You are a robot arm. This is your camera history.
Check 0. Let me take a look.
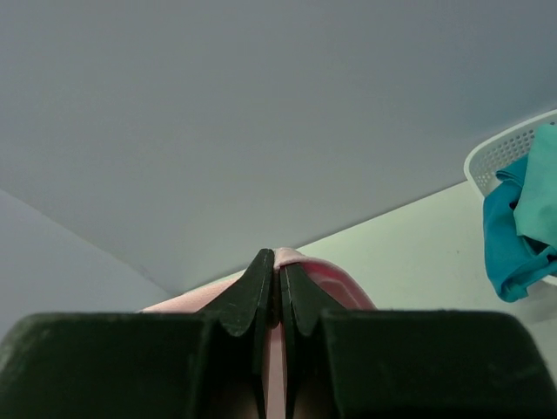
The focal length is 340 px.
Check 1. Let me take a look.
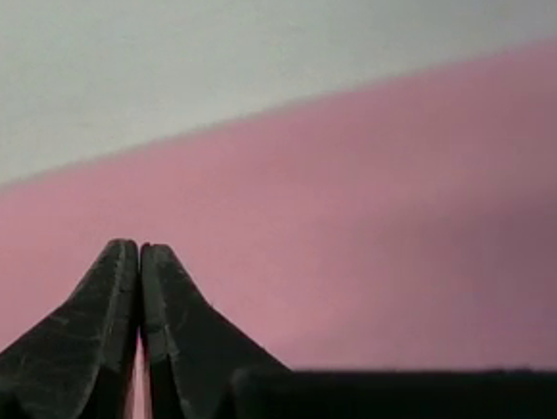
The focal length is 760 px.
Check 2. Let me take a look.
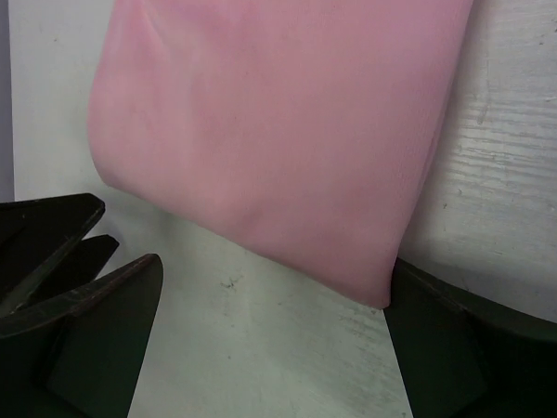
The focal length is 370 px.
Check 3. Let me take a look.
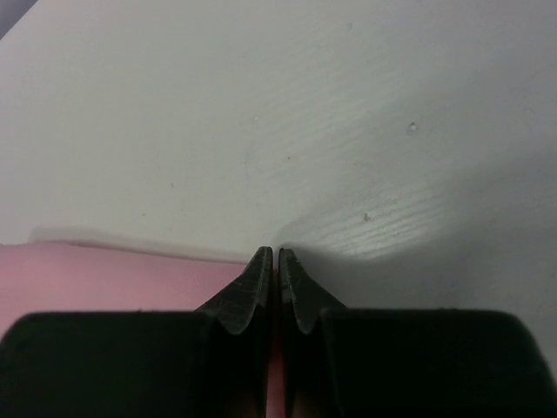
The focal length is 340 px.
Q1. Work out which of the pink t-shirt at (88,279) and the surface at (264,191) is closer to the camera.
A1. The surface at (264,191) is closer to the camera.

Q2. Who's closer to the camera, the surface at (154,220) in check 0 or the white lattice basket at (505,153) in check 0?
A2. Should be the white lattice basket at (505,153) in check 0.

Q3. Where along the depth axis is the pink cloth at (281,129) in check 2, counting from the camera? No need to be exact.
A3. Somewhere near 151 millimeters.

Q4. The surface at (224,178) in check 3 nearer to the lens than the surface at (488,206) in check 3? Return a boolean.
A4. False

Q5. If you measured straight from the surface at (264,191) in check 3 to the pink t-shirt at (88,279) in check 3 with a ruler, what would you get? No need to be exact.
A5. roughly 136 millimeters

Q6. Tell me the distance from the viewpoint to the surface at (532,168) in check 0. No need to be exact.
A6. That's 581 millimeters.

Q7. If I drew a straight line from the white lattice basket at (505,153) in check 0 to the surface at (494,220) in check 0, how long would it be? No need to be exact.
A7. I get 207 millimeters.

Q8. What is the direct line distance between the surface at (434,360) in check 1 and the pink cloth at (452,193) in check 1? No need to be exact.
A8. approx 56 millimeters

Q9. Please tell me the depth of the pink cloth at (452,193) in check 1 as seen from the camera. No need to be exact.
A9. 262 millimeters, roughly.

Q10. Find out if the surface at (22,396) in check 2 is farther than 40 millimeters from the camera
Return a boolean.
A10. True

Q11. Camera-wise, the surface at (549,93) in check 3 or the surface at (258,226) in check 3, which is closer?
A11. Looks like the surface at (549,93) in check 3.

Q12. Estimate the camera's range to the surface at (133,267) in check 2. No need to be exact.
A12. Close to 125 millimeters.

